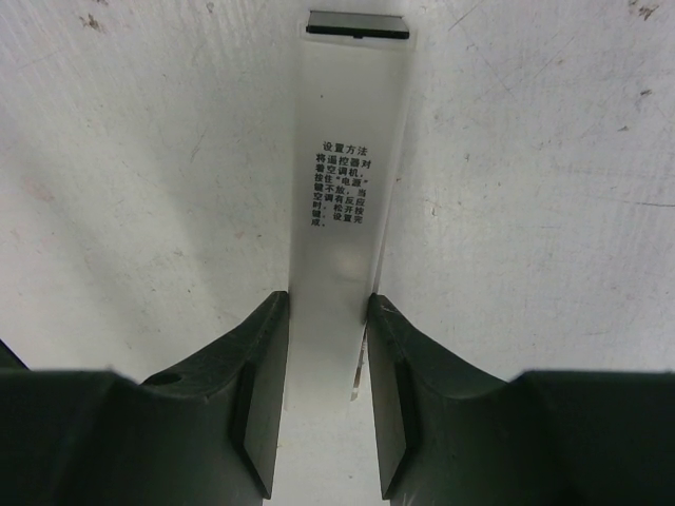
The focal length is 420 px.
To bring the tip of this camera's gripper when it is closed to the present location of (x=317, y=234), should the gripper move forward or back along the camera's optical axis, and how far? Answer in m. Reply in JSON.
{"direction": "back", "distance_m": 0.022}

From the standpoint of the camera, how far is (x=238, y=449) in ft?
0.239

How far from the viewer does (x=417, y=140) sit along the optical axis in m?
0.135

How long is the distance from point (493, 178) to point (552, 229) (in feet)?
0.111

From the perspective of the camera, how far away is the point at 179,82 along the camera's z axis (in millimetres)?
125

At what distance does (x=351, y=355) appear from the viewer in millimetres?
158

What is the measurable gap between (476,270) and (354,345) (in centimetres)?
5.8

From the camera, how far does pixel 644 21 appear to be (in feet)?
0.373

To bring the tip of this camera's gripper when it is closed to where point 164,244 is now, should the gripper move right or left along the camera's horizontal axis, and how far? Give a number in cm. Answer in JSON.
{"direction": "left", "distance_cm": 6.4}

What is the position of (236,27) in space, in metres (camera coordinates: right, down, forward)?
(-0.028, -0.063, 0.116)

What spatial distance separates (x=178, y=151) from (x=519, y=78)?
11.0cm

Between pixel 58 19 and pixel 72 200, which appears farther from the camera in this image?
pixel 72 200

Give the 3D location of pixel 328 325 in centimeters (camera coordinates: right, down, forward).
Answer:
(-0.2, 2.7, 15.0)

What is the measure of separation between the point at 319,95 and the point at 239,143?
0.147ft

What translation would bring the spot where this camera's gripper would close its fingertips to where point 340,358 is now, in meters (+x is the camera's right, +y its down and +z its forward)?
(0.005, 0.023, 0.011)

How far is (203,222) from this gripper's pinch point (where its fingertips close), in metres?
0.056

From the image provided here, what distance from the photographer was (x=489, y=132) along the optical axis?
0.437ft

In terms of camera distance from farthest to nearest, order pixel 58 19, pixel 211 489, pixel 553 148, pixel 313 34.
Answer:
1. pixel 553 148
2. pixel 58 19
3. pixel 313 34
4. pixel 211 489

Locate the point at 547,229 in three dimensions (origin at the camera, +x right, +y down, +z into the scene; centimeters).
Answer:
(8.0, -0.8, 15.5)

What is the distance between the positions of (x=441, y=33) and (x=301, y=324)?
10.3 cm

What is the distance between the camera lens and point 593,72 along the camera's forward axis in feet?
0.399

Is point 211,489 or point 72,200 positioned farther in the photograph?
point 72,200

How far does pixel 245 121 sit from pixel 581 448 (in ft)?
0.411

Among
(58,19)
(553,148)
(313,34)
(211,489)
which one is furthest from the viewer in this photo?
(553,148)

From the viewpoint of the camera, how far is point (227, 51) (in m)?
0.120

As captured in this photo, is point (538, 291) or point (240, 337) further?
point (538, 291)

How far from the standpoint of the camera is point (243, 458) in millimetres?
77
